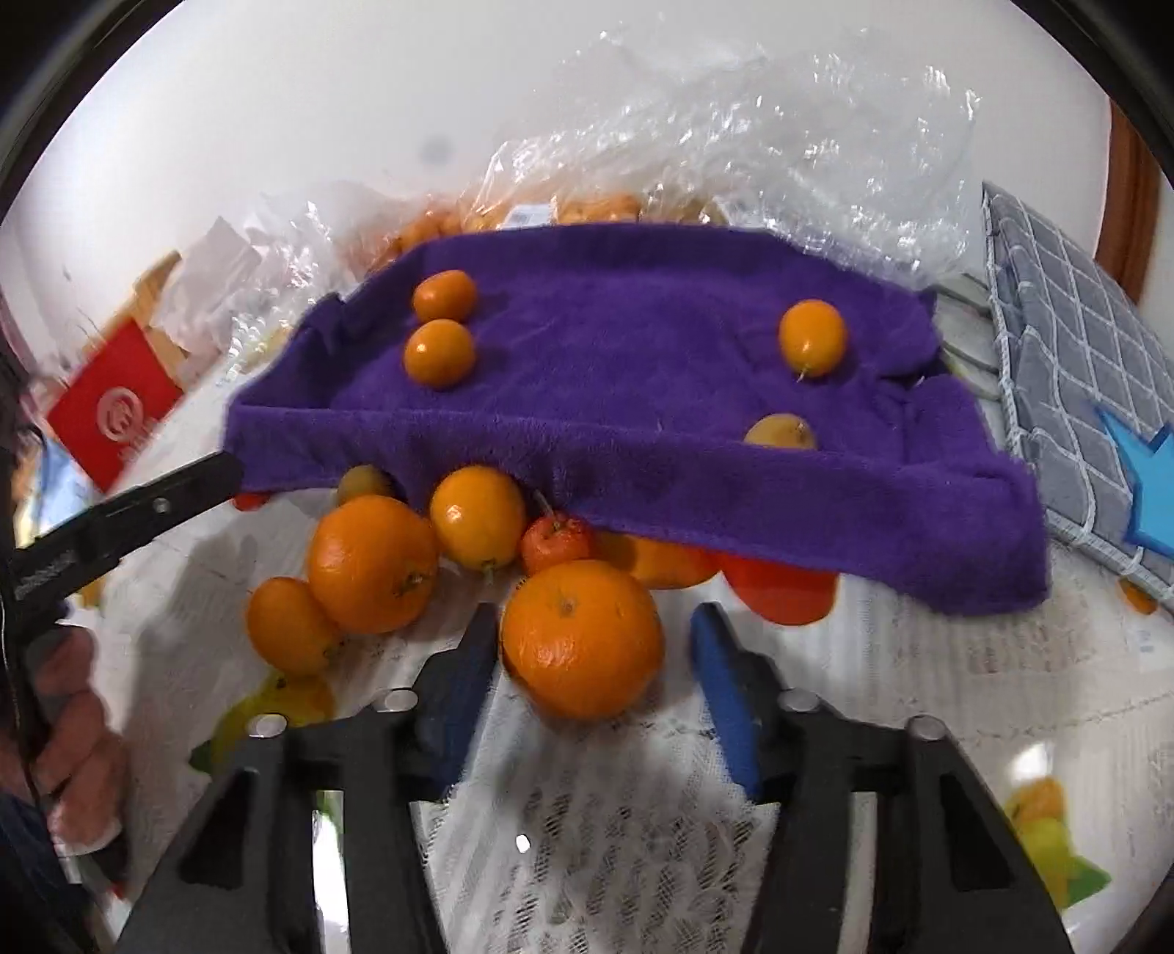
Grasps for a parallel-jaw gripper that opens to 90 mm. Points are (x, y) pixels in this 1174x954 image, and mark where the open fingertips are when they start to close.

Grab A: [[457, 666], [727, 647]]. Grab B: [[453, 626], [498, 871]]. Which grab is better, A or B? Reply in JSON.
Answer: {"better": "A", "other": "misses"}

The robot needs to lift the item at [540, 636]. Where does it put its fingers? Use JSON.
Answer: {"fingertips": [[478, 693], [692, 609]]}

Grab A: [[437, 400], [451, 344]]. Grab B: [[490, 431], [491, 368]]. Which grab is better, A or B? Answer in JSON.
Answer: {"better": "A", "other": "misses"}

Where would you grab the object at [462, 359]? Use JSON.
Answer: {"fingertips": [[395, 384], [499, 357]]}

